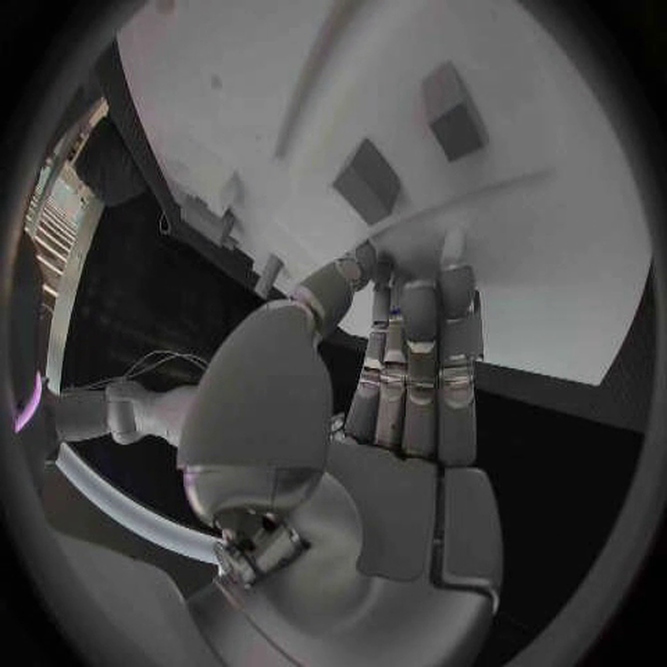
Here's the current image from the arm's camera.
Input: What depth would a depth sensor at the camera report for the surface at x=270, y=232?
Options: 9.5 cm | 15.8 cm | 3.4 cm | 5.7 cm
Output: 15.8 cm
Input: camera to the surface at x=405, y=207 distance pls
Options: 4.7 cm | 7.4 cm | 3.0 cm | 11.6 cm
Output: 7.4 cm
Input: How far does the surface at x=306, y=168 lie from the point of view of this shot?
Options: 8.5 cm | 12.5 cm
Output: 8.5 cm
